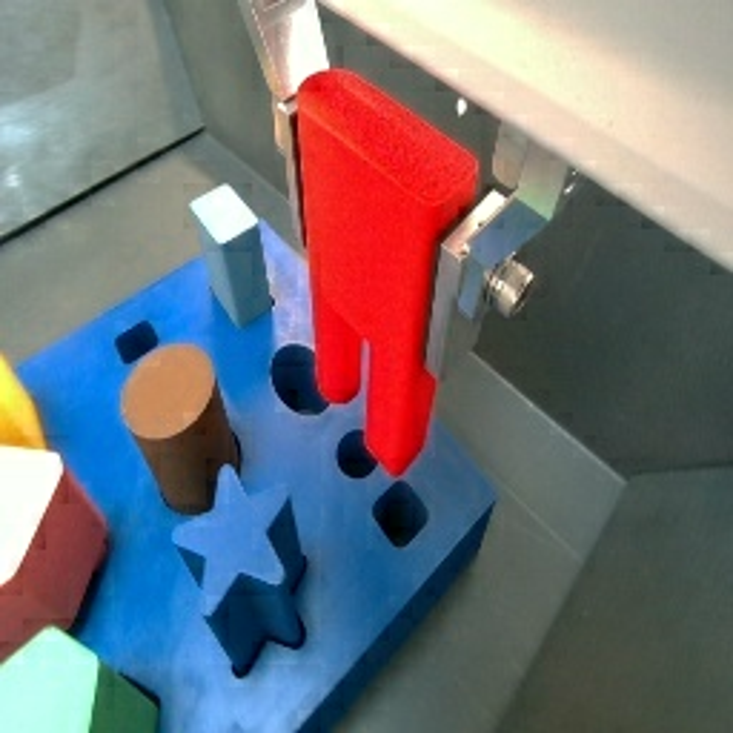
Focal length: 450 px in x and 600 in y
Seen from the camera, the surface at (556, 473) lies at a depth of 11.1 in.
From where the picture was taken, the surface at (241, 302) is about 10.7 in away.
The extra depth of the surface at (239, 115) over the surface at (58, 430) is 8.0 in.
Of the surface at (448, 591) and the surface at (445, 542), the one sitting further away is the surface at (448, 591).
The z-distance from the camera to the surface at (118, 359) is 10.7 in.
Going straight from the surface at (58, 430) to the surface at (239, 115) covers 11.8 in.
